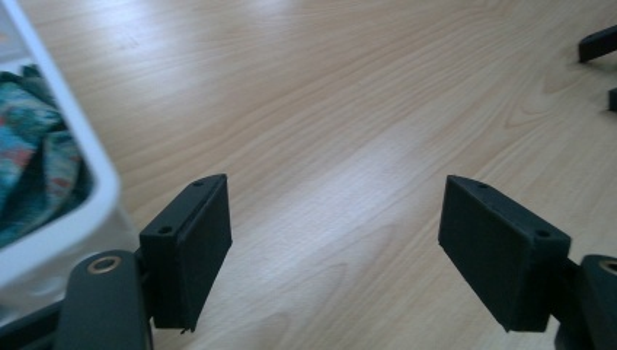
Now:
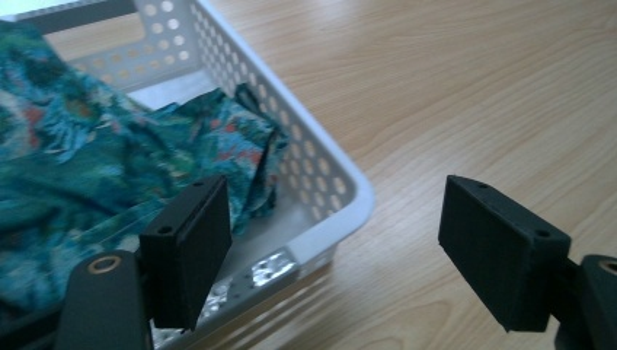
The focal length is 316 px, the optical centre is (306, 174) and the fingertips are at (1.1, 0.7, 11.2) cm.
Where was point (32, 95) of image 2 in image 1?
out of view
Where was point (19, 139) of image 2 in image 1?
out of view
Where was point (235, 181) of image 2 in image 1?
out of view
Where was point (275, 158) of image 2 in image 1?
[57, 156]
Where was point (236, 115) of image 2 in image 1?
[12, 105]
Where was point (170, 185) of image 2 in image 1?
out of view
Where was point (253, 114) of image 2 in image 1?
[39, 101]
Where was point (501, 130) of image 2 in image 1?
[376, 109]
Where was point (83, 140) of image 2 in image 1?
out of view
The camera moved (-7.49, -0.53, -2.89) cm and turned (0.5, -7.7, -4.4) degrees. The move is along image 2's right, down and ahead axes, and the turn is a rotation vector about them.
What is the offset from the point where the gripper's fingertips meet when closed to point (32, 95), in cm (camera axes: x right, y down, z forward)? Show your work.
Match in image 1: out of view, so can't triangulate
Estimated depth ~ 16.6 cm
Right of the camera ~ -14.6 cm
Down from the camera ~ -4.2 cm
From the fingertips = (right, down, depth) - fingertips = (-14.6, -4.2, 16.6) - (1.1, 0.7, 11.2) = (-15.7, -4.9, 5.4) cm
Between the fingers? no
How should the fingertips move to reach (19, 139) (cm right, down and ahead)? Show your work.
Match in image 1: out of view, so can't triangulate
Estimated depth ~ 15.3 cm
Right of the camera ~ -14.1 cm
Down from the camera ~ -1.7 cm
From the fingertips = (right, down, depth) - fingertips = (-14.1, -1.7, 15.3) - (1.1, 0.7, 11.2) = (-15.2, -2.4, 4.1) cm
Between the fingers? no
